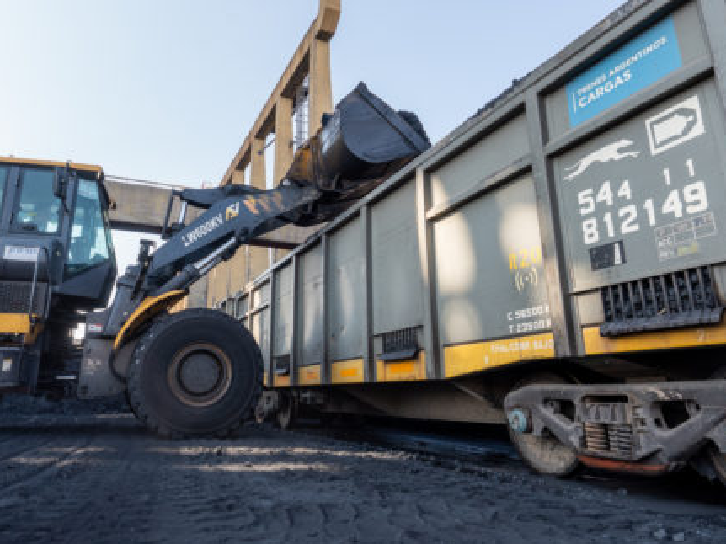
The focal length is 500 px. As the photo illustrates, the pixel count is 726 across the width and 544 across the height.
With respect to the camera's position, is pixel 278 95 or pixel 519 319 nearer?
pixel 519 319

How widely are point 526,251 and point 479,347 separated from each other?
68cm

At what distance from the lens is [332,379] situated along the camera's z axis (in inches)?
197

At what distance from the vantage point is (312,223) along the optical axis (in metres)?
5.59

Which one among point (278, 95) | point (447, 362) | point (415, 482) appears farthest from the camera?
point (278, 95)

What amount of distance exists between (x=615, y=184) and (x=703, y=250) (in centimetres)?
53

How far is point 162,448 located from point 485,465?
234 centimetres

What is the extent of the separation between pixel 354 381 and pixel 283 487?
2.15 metres

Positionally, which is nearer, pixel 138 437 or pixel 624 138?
pixel 624 138

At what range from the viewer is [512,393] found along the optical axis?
308cm

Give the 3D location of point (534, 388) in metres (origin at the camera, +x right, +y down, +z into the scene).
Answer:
(0.93, 0.64, 2.94)

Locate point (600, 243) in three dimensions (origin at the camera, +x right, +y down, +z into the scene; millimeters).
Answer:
(1164, -151, 2661)

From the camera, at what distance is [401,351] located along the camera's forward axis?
393cm

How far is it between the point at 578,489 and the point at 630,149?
67.2 inches

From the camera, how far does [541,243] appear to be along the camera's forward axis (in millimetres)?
2943

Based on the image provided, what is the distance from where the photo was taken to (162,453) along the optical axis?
11.3ft

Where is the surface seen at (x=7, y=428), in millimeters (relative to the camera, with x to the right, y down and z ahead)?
(-4106, 1799, 5375)

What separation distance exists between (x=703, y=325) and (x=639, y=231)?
510 millimetres

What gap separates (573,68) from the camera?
2.89m

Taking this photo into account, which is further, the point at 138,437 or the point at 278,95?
the point at 278,95

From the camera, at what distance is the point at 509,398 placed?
3.11 metres

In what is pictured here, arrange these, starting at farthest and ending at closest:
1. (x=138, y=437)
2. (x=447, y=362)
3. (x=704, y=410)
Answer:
(x=138, y=437) → (x=447, y=362) → (x=704, y=410)

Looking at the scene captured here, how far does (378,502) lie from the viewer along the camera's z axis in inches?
84.4
